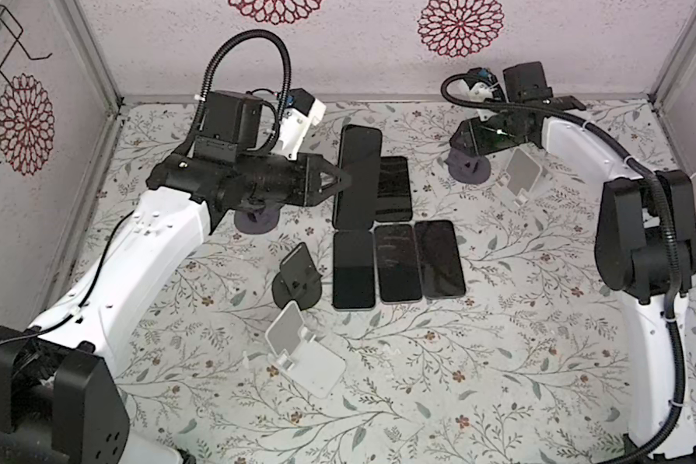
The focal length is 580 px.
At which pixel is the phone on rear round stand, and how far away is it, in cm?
(438, 244), 101.4 cm
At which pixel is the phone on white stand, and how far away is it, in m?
(389, 175), 1.103 m
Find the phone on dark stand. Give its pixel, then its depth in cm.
(353, 248), 99.7 cm
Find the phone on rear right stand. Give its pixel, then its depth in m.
(394, 245), 1.007 m
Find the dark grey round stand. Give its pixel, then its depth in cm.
(299, 280), 91.2 cm
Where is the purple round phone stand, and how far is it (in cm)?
(255, 221), 100.9 cm
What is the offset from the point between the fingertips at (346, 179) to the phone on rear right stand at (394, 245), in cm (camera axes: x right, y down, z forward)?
7.8, 12.3, 20.9
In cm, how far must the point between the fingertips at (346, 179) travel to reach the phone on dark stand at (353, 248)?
23.6
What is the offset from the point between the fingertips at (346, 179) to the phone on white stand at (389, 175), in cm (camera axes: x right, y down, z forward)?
7.3, 0.5, 30.6
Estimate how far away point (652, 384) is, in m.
0.65
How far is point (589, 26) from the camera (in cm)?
115.9
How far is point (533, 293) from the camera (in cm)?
95.4
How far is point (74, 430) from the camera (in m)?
0.42
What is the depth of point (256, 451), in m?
0.80
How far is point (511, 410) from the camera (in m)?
0.84
